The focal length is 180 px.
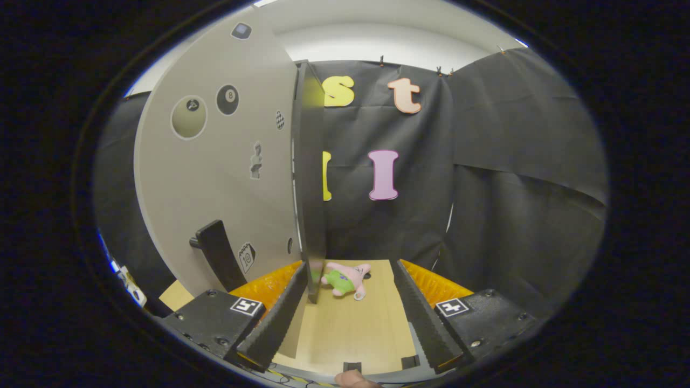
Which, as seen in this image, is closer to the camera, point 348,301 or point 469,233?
point 348,301

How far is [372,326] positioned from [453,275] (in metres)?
0.71

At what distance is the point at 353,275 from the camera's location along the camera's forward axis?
74.6 cm

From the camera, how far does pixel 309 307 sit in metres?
0.59

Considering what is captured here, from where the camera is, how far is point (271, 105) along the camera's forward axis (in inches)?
10.57

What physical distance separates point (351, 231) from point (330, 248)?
191 millimetres

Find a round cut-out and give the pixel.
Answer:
(188, 117)

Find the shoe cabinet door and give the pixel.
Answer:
(215, 161)

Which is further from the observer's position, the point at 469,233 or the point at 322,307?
the point at 469,233

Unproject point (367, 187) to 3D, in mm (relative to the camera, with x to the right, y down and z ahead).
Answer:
(98, -85, 985)

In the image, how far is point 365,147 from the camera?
915 mm

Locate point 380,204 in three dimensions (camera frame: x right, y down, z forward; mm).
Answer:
(178, 23, 1023)

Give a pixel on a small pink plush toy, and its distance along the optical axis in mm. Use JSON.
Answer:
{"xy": [347, 279], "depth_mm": 705}

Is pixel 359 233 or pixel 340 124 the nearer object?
pixel 340 124

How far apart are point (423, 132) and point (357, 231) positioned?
786mm

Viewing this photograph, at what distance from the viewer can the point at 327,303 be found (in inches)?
24.52

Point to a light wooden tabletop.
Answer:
(356, 334)

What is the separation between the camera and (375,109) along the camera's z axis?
0.85 metres

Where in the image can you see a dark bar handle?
[218, 261]

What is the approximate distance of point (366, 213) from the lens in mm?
1036

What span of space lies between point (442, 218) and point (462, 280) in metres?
0.48

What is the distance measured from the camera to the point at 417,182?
38.56 inches
